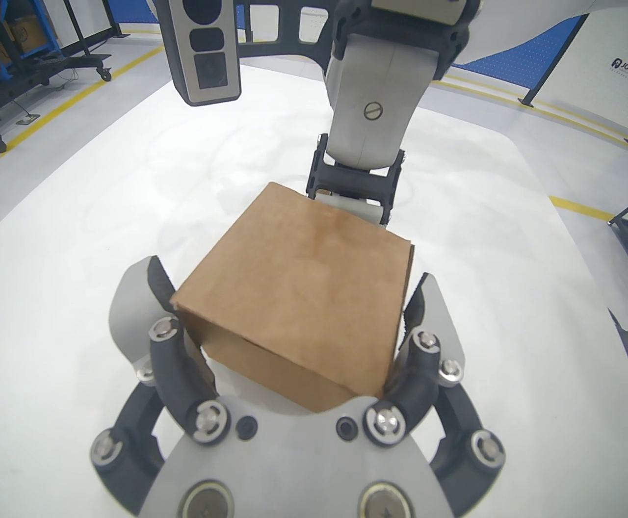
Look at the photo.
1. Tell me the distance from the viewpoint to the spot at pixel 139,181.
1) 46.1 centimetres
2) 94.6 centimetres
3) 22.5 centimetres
3) 22.5 centimetres
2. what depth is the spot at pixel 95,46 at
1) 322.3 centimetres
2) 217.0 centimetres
2) 217.0 centimetres
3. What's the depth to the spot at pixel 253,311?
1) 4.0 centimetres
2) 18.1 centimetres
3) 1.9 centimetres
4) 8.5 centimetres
4) 8.5 centimetres
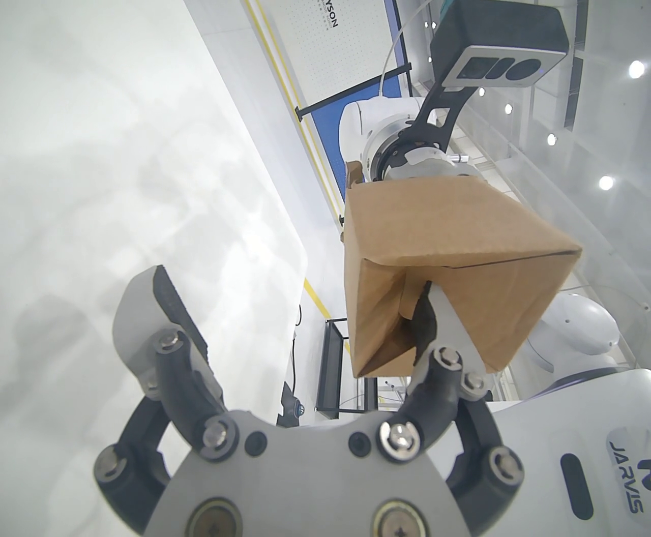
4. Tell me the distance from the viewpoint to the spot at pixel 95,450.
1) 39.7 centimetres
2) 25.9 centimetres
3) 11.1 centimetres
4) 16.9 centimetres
4) 16.9 centimetres
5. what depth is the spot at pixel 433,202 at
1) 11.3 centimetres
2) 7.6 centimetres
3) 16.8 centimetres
1) 11.3 centimetres
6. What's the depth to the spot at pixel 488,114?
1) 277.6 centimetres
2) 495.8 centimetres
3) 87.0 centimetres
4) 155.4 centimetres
2) 495.8 centimetres
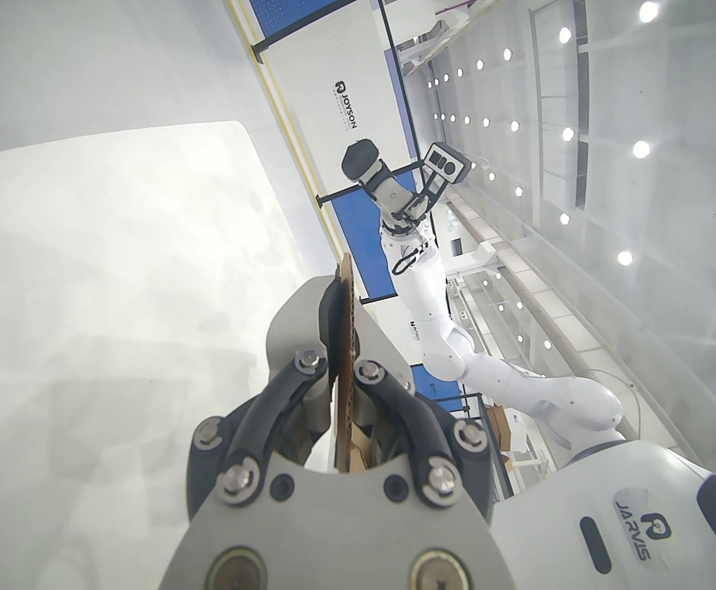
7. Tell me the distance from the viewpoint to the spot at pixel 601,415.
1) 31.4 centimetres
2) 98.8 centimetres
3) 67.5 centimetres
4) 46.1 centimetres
4) 46.1 centimetres
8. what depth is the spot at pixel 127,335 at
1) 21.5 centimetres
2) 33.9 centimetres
1) 21.5 centimetres
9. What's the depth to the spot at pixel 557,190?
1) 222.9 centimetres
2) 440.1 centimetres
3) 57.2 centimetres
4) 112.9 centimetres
2) 440.1 centimetres
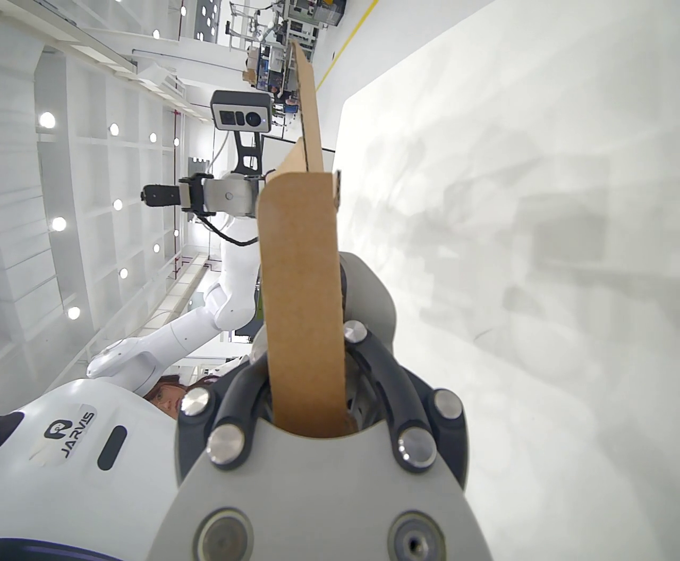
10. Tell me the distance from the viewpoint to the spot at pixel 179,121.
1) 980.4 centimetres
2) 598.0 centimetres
2) 598.0 centimetres
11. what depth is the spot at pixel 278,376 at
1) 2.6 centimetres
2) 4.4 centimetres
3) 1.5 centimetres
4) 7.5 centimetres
4) 7.5 centimetres
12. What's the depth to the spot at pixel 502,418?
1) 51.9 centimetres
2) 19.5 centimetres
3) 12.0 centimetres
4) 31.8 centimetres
2) 19.5 centimetres
